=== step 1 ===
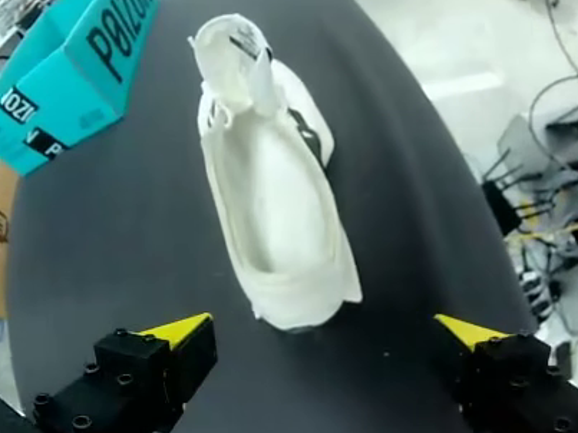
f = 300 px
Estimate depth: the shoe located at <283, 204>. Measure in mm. 213 millimetres.
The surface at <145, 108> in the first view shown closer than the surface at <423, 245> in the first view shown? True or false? False.
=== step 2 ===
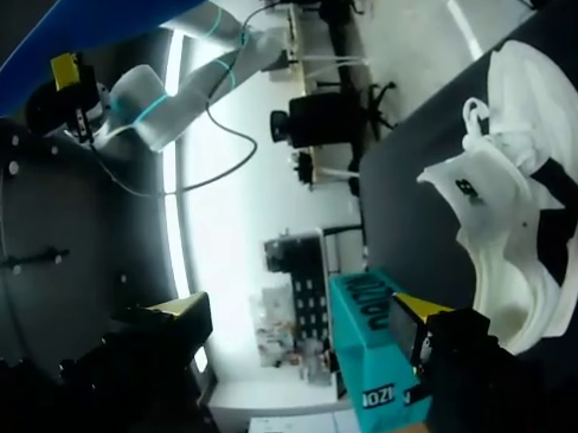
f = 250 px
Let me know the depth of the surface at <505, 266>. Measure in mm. 159 millimetres.
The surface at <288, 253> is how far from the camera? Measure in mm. 2736 millimetres.
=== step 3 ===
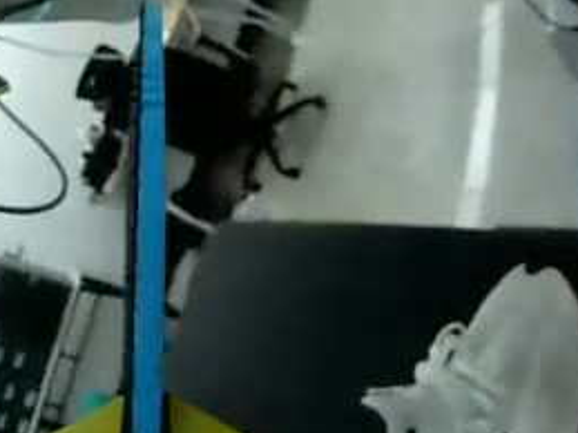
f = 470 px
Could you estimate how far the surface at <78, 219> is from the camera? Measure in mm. 2862 millimetres.
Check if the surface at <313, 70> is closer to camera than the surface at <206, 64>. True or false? False.
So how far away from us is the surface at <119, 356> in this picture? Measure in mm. 3008 millimetres.
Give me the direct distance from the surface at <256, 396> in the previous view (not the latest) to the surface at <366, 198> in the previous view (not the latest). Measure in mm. 3491 millimetres.
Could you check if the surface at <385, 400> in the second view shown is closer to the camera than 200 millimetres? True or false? False.
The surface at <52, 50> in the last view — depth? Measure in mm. 2684 millimetres.
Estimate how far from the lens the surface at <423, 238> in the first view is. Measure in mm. 253 millimetres.
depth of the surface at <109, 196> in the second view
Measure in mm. 2621 millimetres.
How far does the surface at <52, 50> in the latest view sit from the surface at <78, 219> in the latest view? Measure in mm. 1169 millimetres.
